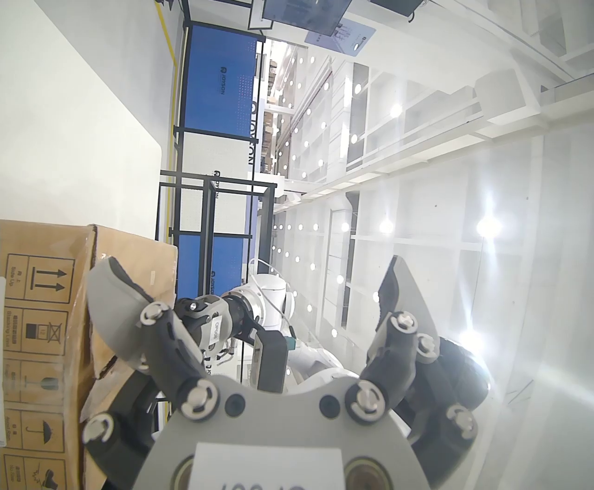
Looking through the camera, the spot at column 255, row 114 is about 3.03 m away.
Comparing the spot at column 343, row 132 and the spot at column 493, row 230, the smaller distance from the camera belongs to the spot at column 493, row 230.
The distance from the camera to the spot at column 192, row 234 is 3.15 m.
